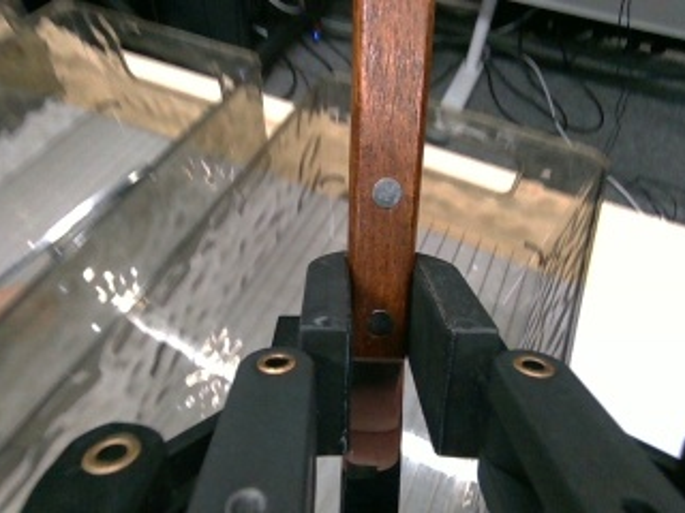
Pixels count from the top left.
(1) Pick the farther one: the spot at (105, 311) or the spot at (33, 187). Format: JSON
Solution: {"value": "spot at (33, 187)"}
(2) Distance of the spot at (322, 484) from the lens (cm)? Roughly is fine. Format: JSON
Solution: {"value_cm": 20}
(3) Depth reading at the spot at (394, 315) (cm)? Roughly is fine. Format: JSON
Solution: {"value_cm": 9}
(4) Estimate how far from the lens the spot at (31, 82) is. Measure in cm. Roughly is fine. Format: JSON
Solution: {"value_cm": 30}
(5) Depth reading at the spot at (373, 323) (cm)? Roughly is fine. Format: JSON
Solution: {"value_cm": 9}
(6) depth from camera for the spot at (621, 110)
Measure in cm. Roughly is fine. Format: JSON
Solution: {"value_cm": 145}
